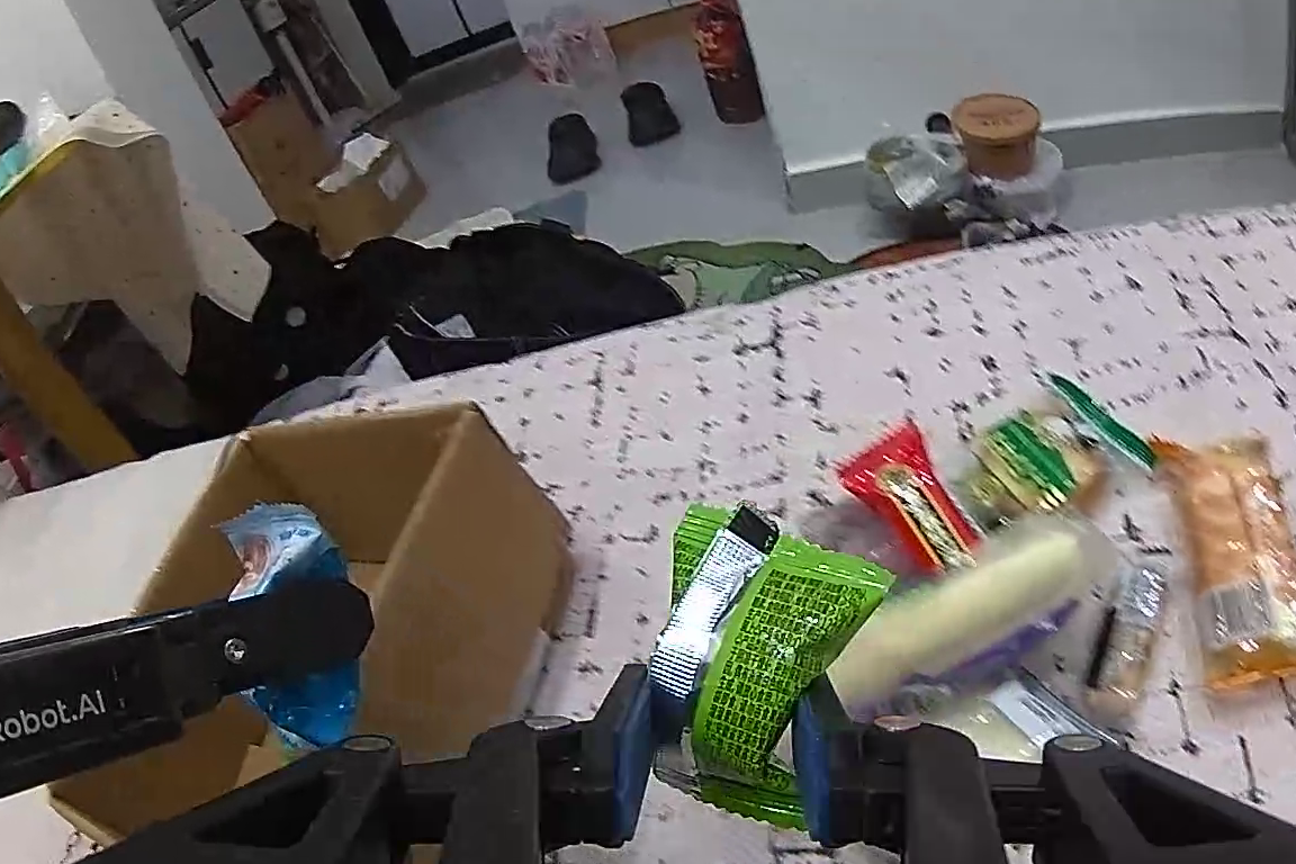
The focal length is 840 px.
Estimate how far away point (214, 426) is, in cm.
129.5
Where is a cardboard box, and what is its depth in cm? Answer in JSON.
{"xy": [375, 186], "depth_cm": 176.0}
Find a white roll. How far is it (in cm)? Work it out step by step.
Pixel: (1031, 567)
Edges: (939, 580), (981, 652)
Apparent size = √((981 − 939)² + (652 − 580)²) = 83 px
Real size ≈ 2.5 cm
Depth = focal length × real size / apparent size = 840 × 2.5 / 83 = 25.3 cm
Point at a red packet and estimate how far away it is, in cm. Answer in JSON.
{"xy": [893, 476], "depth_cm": 29.2}
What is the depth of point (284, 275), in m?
1.300
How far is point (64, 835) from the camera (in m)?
0.339
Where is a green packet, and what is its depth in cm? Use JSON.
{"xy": [793, 618], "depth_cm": 13.7}
